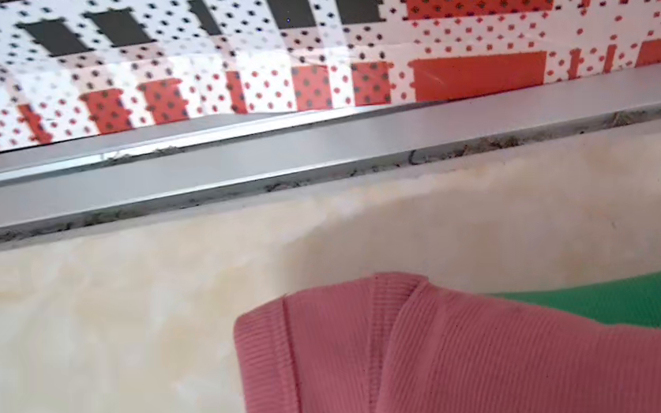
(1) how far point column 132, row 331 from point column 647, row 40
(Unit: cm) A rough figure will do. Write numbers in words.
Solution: twenty-seven centimetres
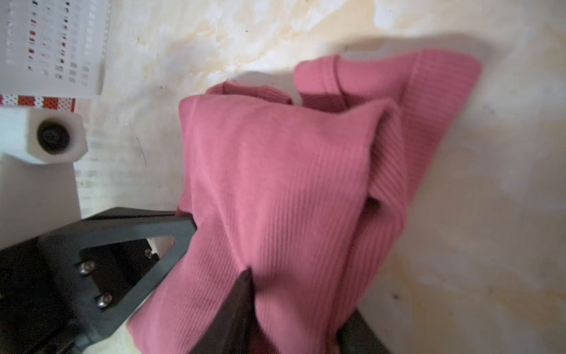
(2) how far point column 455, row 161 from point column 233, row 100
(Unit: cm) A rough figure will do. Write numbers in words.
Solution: eleven centimetres
